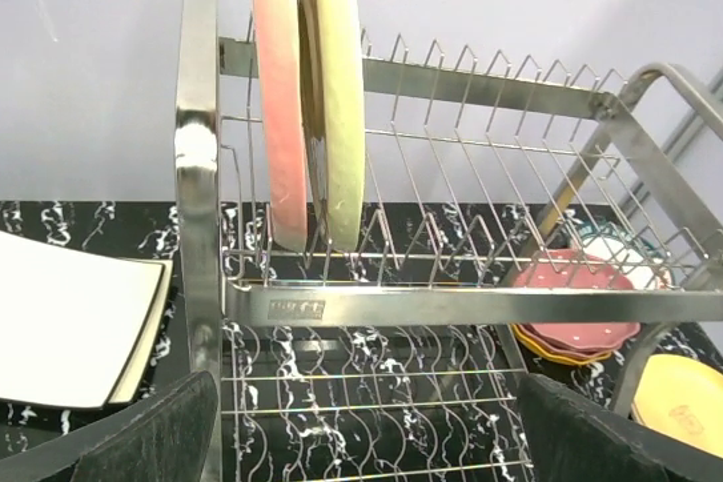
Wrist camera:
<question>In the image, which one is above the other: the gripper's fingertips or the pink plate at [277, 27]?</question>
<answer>The pink plate at [277, 27].</answer>
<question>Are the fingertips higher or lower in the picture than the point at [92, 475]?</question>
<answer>Higher.</answer>
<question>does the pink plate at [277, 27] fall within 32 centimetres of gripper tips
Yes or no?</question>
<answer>Yes.</answer>
